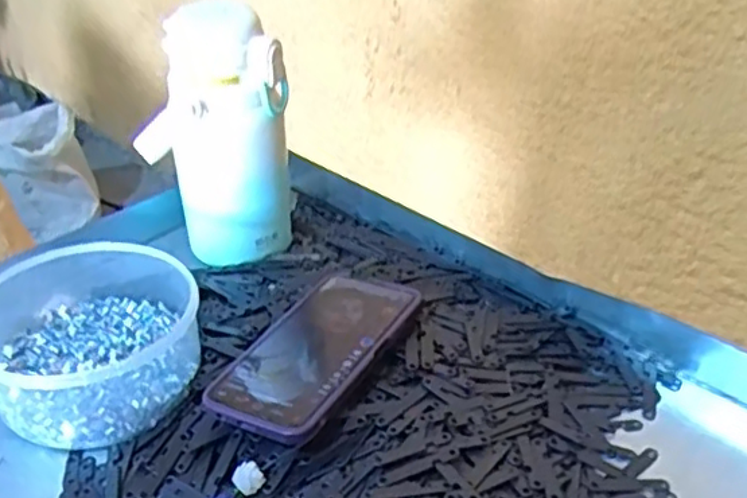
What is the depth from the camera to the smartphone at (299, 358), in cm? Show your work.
Edges: (393, 283), (245, 430)
Real size parallel to the image plane ≈ 14.1 cm
Size in pixels = sqrt((393 - 245)^2 + (430 - 283)^2) = 209 px
Focal length ≈ 760 px
Depth = focal length * real size / size in pixels = 760 * 14.1 / 209 = 51.3 cm
